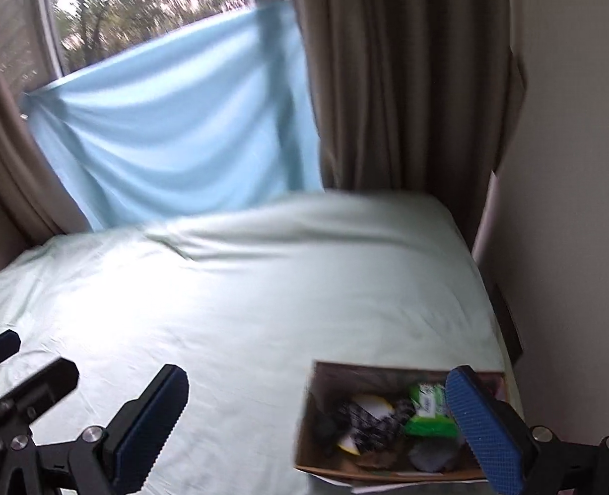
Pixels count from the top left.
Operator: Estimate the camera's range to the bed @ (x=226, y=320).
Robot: It's about 58 centimeters away.
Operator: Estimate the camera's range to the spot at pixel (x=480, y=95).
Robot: It's about 61 centimeters away.
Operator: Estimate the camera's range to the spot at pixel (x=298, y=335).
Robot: It's about 53 centimeters away.
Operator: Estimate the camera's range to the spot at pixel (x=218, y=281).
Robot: It's about 66 centimeters away.
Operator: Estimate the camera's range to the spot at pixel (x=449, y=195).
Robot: It's about 82 centimeters away.
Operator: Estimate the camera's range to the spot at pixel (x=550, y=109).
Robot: It's about 42 centimeters away.
